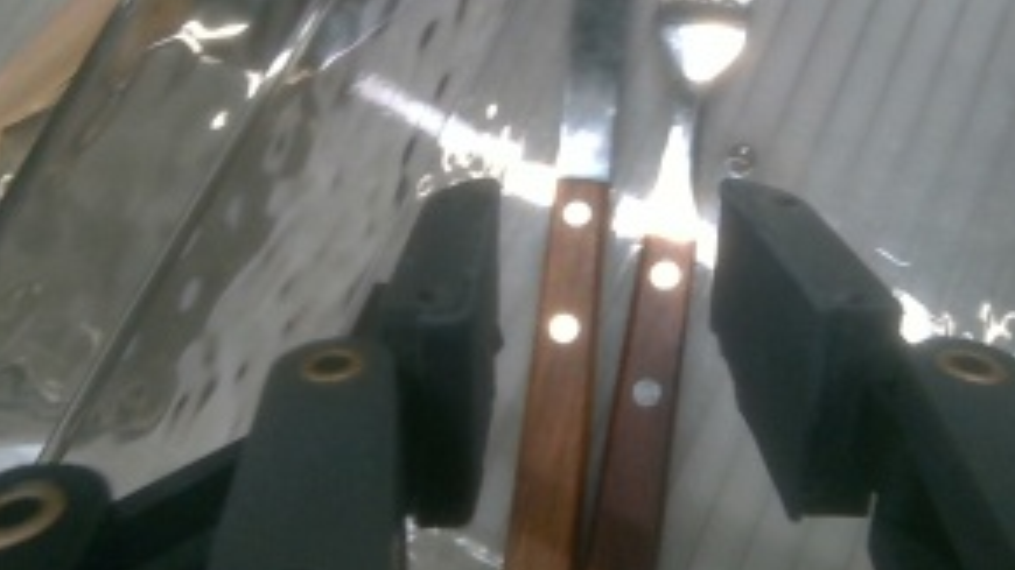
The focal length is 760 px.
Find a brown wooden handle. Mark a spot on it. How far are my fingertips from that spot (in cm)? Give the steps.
Where the fingertips would meet: pixel (602, 234), depth ≈ 11.2 cm
Brown wooden handle: pixel (642, 414), depth ≈ 17.5 cm
Forward = object depth − fingertip depth = 17.5 − 11.2 = 6.3 cm
Right of the fingertips ≈ 1.4 cm
Down from the fingertips ≈ 4.5 cm
Total distance = √(forward² + right² + down²) = √(6.3² + 1.4² + 4.5²) = 7.9 cm
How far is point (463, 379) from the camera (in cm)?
7.5
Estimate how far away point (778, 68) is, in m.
0.198
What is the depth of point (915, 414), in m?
0.065
